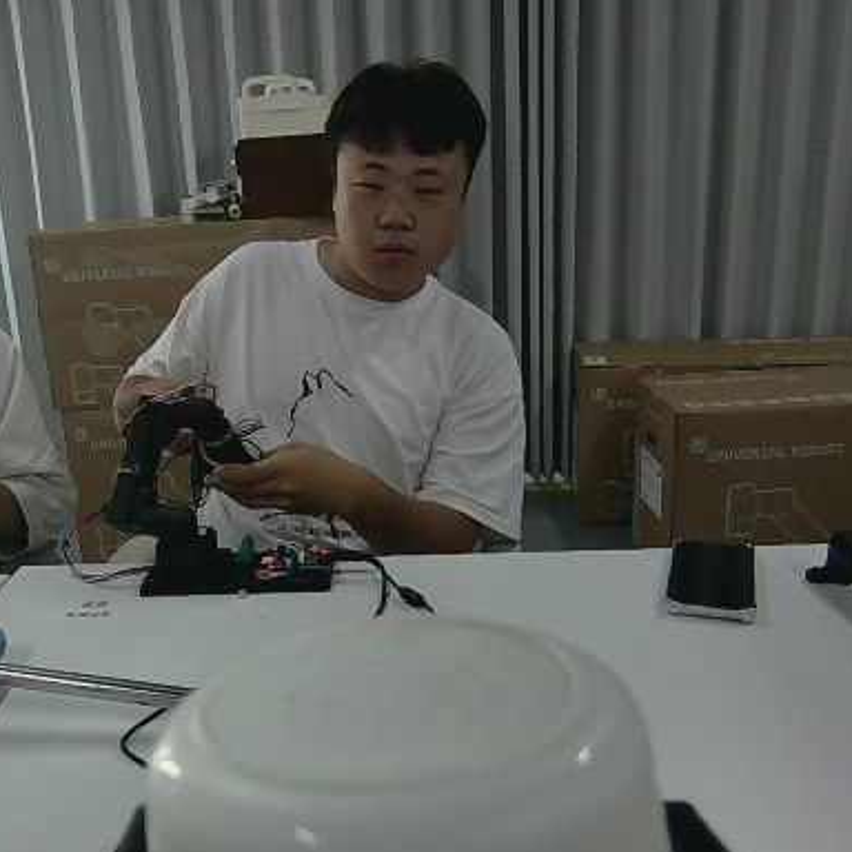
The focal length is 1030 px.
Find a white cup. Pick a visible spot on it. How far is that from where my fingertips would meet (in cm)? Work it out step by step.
Where the fingertips would meet: at (411, 848), depth ≈ 16.0 cm
White cup: at (396, 813), depth ≈ 9.9 cm
Forward = object depth − fingertip depth = 9.9 − 16.0 = -6.1 cm
Right of the fingertips ≈ -0.6 cm
Down from the fingertips ≈ -2.5 cm
Distance = √(forward² + right² + down²) = √((-6.1)² + (-0.6)² + (-2.5)²) = 6.6 cm
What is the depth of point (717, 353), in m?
3.036
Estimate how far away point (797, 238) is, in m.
3.101
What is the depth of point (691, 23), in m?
2.918
